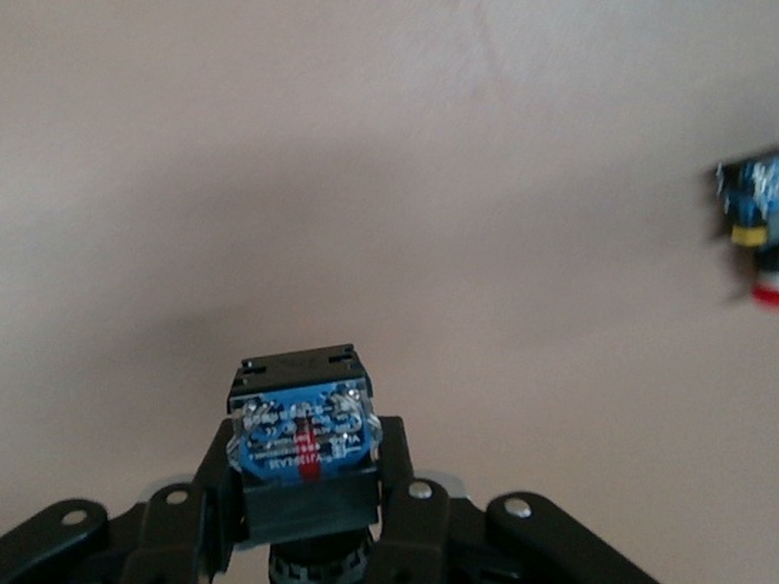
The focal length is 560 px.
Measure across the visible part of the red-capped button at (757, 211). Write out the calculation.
True span ≈ 7.6 cm
Edges: (757, 153), (757, 300)
Span in the image = 300 - 153 = 147 px
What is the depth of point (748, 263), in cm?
29.3
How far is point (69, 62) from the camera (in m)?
0.27
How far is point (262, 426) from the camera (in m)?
0.13
